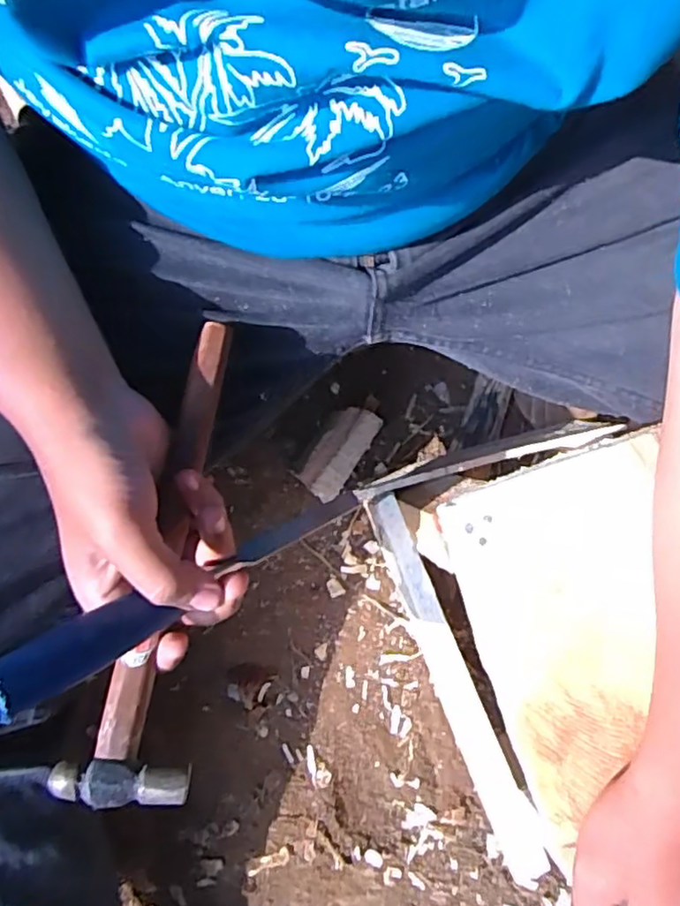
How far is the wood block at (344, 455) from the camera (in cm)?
55.1
